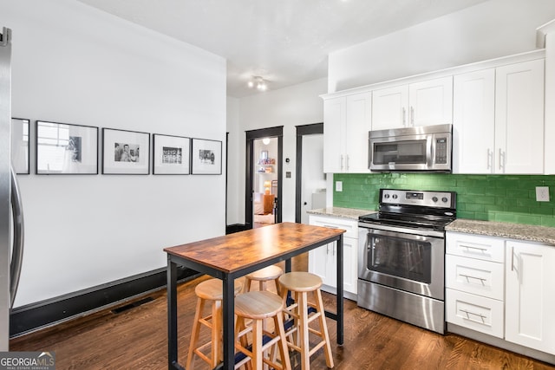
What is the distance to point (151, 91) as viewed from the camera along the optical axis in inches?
129

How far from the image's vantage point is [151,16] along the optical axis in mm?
2955

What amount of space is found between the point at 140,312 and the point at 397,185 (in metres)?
3.04

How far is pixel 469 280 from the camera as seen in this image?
91.8 inches

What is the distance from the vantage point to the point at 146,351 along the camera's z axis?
7.16 feet

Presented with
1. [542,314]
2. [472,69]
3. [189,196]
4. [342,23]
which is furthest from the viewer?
[189,196]

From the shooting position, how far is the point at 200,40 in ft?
11.5

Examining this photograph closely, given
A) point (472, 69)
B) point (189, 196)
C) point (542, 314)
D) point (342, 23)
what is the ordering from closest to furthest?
point (542, 314) → point (472, 69) → point (342, 23) → point (189, 196)

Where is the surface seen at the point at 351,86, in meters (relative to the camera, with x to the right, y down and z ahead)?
(0.96, -1.28, 3.69)

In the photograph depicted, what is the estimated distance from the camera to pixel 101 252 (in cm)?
290

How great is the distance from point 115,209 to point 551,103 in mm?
3969

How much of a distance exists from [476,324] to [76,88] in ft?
13.4

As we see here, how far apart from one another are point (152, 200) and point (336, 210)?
2193 millimetres

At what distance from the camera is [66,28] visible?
8.57ft

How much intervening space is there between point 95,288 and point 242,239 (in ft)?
6.06

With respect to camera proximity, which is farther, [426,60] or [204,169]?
[204,169]

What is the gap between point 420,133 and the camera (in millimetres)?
2801

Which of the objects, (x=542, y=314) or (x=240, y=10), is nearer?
(x=542, y=314)

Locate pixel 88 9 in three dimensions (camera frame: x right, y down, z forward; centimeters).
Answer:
(-183, -169, 275)

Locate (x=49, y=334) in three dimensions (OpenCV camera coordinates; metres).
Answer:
(-1.93, 1.26, 2.41)

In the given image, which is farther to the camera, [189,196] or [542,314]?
[189,196]

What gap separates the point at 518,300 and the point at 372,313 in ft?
3.89

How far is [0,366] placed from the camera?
3.56 feet
